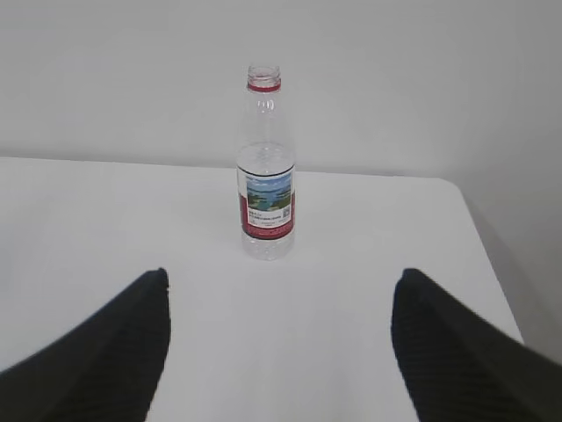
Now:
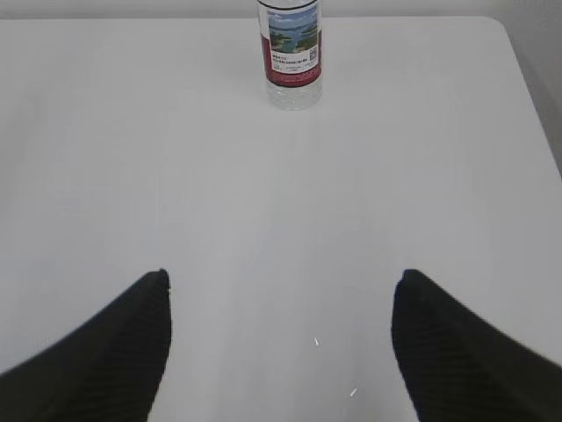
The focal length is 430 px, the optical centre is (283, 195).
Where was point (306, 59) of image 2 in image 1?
[280, 216]
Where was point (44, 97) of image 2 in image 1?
[20, 238]
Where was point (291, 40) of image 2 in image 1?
[266, 201]
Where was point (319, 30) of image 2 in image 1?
[292, 192]
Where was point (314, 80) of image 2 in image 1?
[287, 234]
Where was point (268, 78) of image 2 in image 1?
[244, 230]
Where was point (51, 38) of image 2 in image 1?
[38, 180]
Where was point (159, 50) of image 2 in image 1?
[142, 196]
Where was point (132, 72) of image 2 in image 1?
[112, 216]
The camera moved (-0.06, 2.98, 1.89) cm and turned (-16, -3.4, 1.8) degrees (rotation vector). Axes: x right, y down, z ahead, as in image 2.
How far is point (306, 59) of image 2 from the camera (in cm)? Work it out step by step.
In image 1: (280, 216)
Lens distortion: small
Without the rotation = (280, 216) rotated by (16, 3.4, -1.8) degrees = (305, 94)
Parallax in y = 94 - 59 = 35 px
Pixels from centre = 94 - 195 = -101 px
Depth = (focal length * move down - pixels from centre * move ahead) / parallax = (430 * 2.98 - (-101) * 1.89) / 35 = (1281.4 - (-190.89)) / 35 = 1472.29 / 35 = 42.1 cm
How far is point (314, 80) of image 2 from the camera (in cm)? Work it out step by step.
In image 1: (287, 234)
Lens distortion: small
Without the rotation = (287, 234) rotated by (16, 3.4, -1.8) degrees = (312, 112)
Parallax in y = 112 - 80 = 32 px
Pixels from centre = 112 - 195 = -83 px
Depth = (focal length * move down - pixels from centre * move ahead) / parallax = (430 * 2.98 - (-83) * 1.89) / 32 = (1281.4 - (-156.87)) / 32 = 1438.27 / 32 = 44.9 cm
